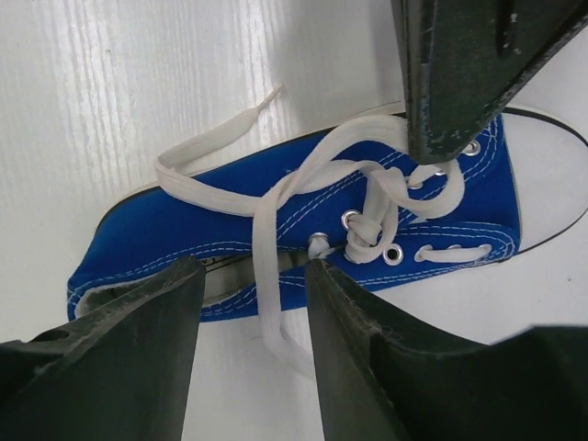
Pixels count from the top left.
Query: Which is nearest the camera out of the point at (273, 279) and the point at (152, 59)? Reply in plain English.
Result: Should be the point at (273, 279).
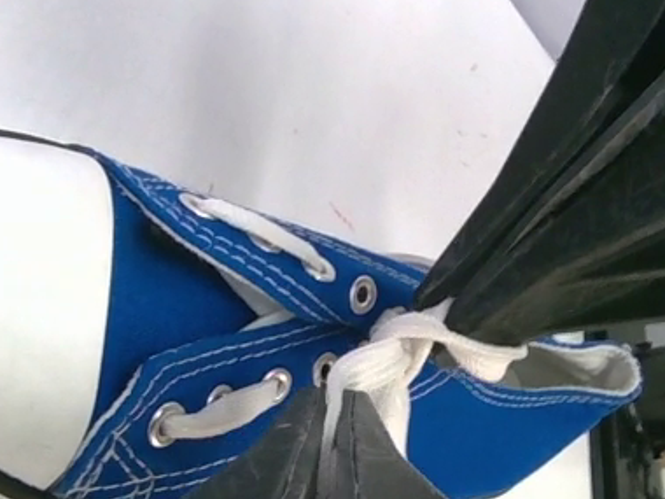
Query: Which is nearest the camera out of the point at (235, 224) and the point at (128, 125)? Reply in plain English.
Result: Should be the point at (235, 224).
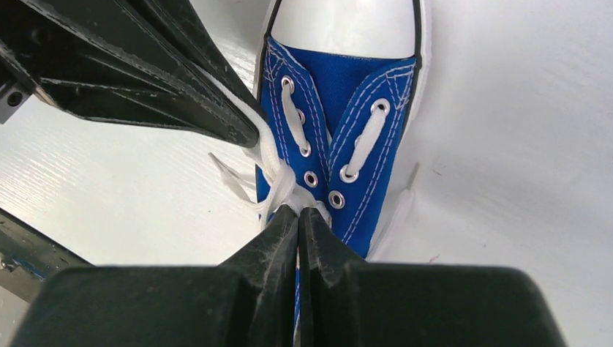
Query: Which is nearest the camera out of the point at (584, 142) and the point at (167, 200)? Reply in plain English.
Result: Should be the point at (584, 142).
